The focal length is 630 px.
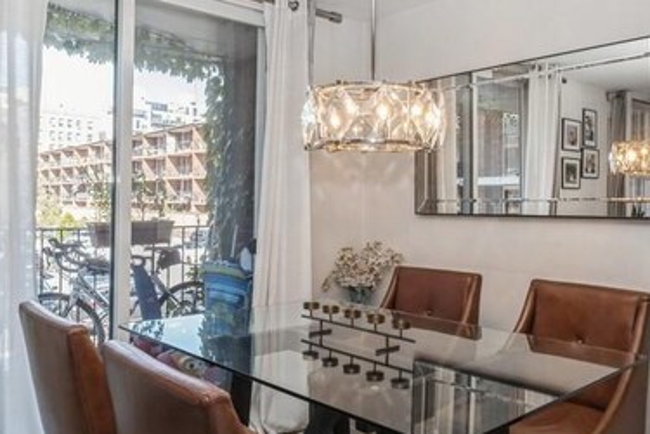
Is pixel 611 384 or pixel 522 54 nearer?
pixel 611 384

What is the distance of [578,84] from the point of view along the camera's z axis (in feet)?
9.33

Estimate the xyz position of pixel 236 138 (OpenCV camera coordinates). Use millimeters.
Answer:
(-480, -425, 3563)

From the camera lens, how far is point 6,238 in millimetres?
2628

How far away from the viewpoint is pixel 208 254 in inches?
137

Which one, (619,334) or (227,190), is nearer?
(619,334)

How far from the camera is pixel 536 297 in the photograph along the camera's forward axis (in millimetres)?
2617

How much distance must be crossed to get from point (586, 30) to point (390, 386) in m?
1.93

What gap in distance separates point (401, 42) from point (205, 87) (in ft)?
3.84

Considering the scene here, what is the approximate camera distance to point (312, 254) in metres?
3.73

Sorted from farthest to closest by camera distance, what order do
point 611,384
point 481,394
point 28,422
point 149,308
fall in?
1. point 149,308
2. point 28,422
3. point 611,384
4. point 481,394

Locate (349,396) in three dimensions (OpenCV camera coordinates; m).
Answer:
(0.07, 0.50, 1.74)

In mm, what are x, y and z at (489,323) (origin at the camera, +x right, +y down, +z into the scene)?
(849, 550, 3180)

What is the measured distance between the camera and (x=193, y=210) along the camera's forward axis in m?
3.39

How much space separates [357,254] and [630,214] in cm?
153

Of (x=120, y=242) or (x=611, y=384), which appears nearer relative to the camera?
(x=611, y=384)

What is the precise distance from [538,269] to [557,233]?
20 cm

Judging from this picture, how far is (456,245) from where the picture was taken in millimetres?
3380

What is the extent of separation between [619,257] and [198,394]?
2225 mm

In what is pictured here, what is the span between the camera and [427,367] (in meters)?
2.06

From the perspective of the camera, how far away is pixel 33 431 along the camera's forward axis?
2.69m

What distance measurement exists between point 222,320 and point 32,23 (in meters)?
1.44

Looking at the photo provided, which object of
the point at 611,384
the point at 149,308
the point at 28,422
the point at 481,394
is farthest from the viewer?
the point at 149,308
